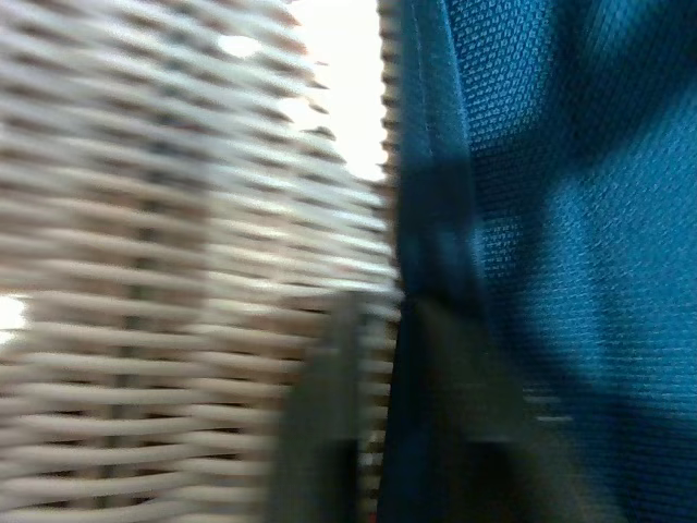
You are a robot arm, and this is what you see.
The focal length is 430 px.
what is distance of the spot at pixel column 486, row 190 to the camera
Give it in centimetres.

12.2 centimetres

